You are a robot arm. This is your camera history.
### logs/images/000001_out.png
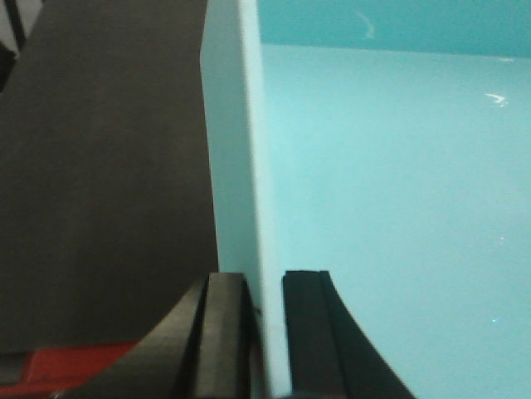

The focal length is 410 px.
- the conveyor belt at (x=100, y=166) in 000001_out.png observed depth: 61 centimeters.
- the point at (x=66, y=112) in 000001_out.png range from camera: 67 centimeters.
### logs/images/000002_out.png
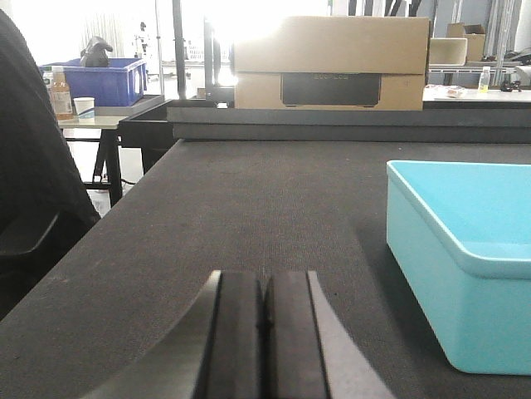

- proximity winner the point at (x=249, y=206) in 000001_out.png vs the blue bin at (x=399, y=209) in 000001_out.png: The point at (x=249, y=206) in 000001_out.png.
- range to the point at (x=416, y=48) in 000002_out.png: 99 centimeters.
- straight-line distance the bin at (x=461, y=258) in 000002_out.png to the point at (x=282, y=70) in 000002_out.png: 78 centimeters.
